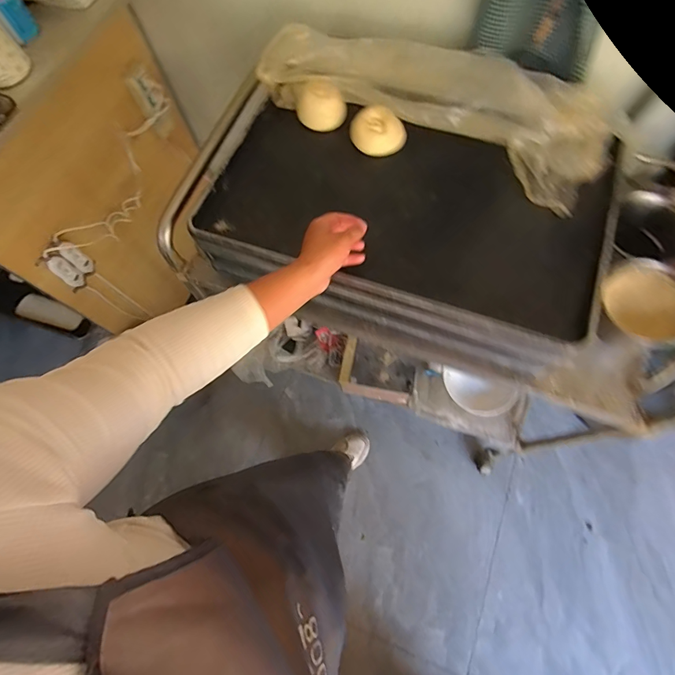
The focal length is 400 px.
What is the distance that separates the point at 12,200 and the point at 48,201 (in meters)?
0.06

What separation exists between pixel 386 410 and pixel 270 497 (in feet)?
2.69

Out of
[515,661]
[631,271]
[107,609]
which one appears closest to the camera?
[107,609]

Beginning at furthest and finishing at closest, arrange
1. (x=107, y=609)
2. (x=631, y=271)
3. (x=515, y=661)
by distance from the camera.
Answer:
(x=515, y=661), (x=631, y=271), (x=107, y=609)

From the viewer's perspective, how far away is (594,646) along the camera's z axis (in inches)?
42.63

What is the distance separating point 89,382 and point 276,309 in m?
0.21

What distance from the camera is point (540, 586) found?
1118 millimetres

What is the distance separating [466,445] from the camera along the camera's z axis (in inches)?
49.31

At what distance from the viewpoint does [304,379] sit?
1.29 meters

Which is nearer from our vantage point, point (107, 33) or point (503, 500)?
point (107, 33)

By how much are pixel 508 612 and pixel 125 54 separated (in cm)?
166.8

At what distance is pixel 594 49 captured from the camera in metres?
0.63

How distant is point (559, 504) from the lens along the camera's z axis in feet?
4.01

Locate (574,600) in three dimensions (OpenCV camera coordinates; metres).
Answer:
(0.671, 0.744, 1.122)

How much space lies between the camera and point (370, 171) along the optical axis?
660mm

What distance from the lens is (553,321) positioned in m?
0.51

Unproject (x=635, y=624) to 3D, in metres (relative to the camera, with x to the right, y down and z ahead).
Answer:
(0.832, 0.800, 1.107)

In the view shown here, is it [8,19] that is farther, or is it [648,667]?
[648,667]

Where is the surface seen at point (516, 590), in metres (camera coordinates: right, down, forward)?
(0.505, 0.713, 1.117)

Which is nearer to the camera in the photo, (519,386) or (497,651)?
(519,386)

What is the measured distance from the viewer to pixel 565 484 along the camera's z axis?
4.036 ft

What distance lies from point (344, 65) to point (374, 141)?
138mm

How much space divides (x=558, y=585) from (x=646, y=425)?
826 mm
